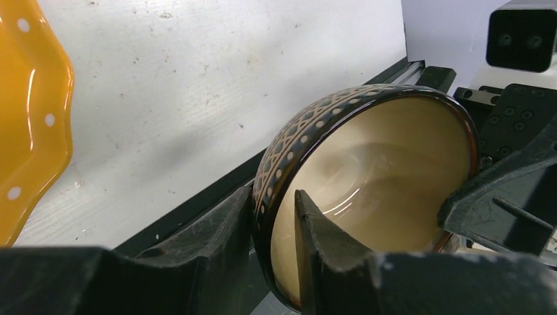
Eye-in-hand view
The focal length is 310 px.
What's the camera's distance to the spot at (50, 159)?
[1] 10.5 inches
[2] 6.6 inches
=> 2
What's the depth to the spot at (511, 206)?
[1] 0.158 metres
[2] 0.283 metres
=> 1
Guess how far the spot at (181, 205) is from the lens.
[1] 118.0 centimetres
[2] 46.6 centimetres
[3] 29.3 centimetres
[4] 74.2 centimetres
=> 3
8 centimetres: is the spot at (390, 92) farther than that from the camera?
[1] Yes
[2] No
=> 1
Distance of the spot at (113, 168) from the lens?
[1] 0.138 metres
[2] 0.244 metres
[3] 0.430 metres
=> 2
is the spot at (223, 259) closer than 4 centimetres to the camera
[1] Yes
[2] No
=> 2
